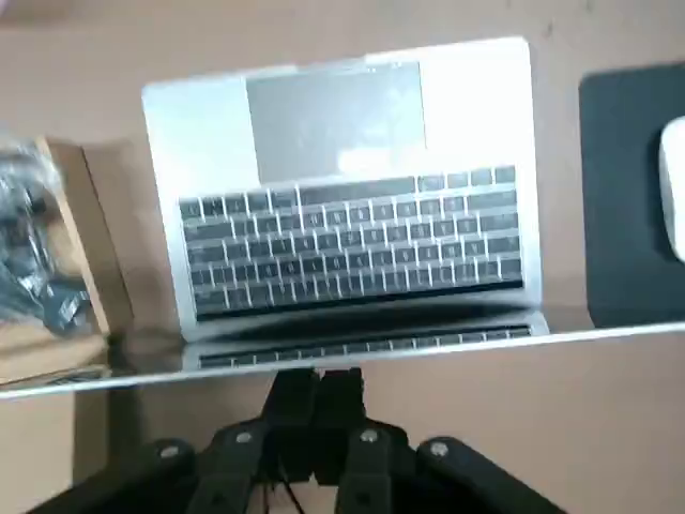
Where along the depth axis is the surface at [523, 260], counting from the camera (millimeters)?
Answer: 339 mm
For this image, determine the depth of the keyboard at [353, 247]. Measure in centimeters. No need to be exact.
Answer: 34 cm
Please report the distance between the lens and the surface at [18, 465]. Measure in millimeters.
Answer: 285 mm
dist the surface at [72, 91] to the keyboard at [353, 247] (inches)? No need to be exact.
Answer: 10 in
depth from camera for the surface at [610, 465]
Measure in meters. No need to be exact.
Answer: 0.37 m
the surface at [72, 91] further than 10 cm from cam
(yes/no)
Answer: Yes
